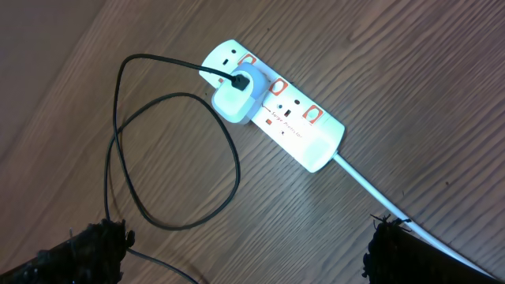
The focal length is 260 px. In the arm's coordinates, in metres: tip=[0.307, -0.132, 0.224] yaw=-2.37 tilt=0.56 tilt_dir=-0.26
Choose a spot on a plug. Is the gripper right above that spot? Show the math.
Plug: pixel (239, 95)
Spot straight below the gripper: (308, 178)
Offset right in the picture: about -0.071 m
Offset up in the picture: about 0.097 m
Picture right, in the arm's axes = (cos(yaw), sin(yaw)) = (cos(-2.37), sin(-2.37)) = (-0.717, -0.697)
Picture up, in the arm's axes = (-sin(yaw), cos(yaw)) = (0.697, -0.717)
Move = offset right * picture right + offset up * picture up = -0.071 * (-0.717, -0.697) + 0.097 * (0.697, -0.717) = (0.119, -0.020) m
Goal = tip + move = (0.307, -0.132) + (0.119, -0.020) = (0.426, -0.152) m
Length of the move = sqrt(0.119^2 + (-0.020)^2) = 0.121 m
Lined up (within 0.02 m)? 0.121 >= 0.02, so no
